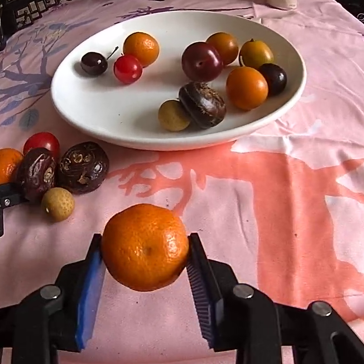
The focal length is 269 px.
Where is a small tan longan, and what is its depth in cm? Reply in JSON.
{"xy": [58, 203], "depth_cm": 17.4}
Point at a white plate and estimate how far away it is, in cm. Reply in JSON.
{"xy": [81, 103], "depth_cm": 25.0}
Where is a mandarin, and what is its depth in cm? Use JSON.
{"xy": [1, 166], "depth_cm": 19.5}
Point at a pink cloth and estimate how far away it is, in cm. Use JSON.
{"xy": [346, 150], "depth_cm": 17.6}
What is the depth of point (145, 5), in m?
0.460
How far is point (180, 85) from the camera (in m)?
0.253
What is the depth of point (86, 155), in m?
0.196
